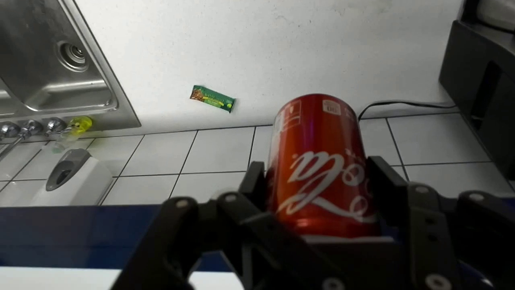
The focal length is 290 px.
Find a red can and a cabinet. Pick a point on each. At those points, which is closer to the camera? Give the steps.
Red can: pixel (315, 137), depth ≈ 15.1 cm
Cabinet: pixel (72, 236), depth ≈ 30.5 cm
Compare the depths: 15.1 < 30.5
Answer: red can
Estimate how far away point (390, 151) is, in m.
0.785
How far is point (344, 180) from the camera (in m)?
0.133
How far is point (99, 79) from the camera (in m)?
1.047
